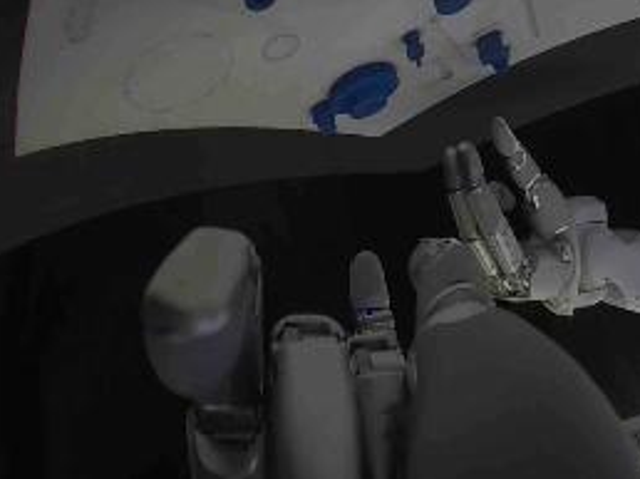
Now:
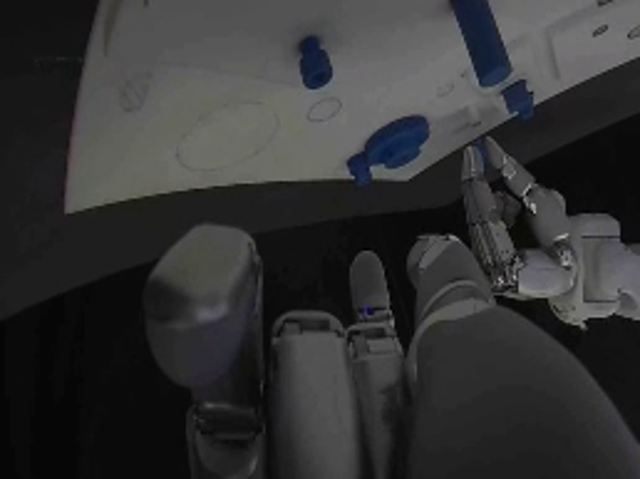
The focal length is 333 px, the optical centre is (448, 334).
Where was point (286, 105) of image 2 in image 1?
[239, 39]
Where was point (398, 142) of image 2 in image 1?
[363, 90]
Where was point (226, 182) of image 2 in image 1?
[181, 125]
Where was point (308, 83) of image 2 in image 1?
[251, 4]
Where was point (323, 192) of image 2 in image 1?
[284, 142]
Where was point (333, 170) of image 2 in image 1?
[295, 118]
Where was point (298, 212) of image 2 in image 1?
[262, 164]
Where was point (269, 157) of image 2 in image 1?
[224, 99]
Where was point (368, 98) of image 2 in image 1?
[328, 37]
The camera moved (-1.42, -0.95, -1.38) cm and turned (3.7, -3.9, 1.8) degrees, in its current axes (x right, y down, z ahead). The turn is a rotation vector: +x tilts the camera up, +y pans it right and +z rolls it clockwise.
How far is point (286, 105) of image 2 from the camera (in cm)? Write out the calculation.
Match in image 1: (239, 39)
Lens distortion: too large to triangulate
Depth ≈ 16.0 cm
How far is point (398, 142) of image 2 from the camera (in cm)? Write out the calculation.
Match in image 1: (363, 90)
Lens distortion: too large to triangulate
Depth ≈ 25.8 cm
